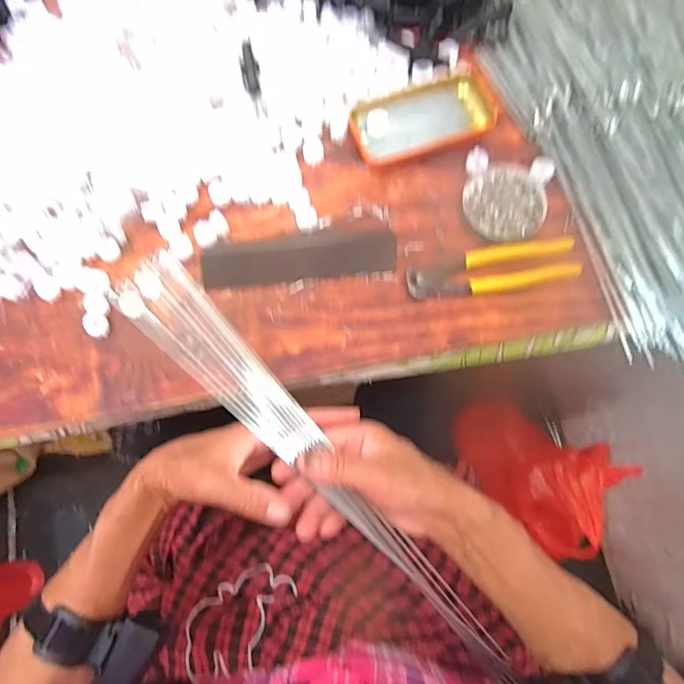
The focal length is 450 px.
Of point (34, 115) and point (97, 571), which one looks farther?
point (34, 115)

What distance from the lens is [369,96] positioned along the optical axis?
1.775ft

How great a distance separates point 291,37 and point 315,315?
0.335 m

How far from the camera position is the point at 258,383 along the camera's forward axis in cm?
35.3

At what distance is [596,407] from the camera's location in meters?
1.057

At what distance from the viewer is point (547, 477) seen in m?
0.853

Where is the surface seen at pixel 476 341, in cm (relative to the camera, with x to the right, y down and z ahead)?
(12.8, 0.3, 45.8)

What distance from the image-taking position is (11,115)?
19.42 inches

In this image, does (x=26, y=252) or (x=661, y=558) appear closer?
(x=26, y=252)

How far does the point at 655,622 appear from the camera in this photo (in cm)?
94.3

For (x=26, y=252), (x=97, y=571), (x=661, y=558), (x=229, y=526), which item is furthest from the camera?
(x=661, y=558)

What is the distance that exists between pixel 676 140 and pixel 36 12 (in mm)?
737

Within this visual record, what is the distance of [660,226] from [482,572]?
1.224 feet

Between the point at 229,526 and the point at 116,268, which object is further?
the point at 229,526

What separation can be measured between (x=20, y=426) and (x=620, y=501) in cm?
112.9

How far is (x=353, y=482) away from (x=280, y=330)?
7.23 inches

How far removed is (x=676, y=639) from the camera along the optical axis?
893 millimetres

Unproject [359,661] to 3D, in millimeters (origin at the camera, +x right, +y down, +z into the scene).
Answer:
(15, 296, 388)

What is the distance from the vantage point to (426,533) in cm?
33.4

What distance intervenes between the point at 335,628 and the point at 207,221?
0.434 m

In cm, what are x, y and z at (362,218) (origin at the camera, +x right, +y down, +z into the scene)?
(1.8, -12.6, 49.8)

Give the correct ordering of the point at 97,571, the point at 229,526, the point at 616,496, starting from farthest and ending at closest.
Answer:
the point at 616,496, the point at 229,526, the point at 97,571

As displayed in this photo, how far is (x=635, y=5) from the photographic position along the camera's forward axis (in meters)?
0.536
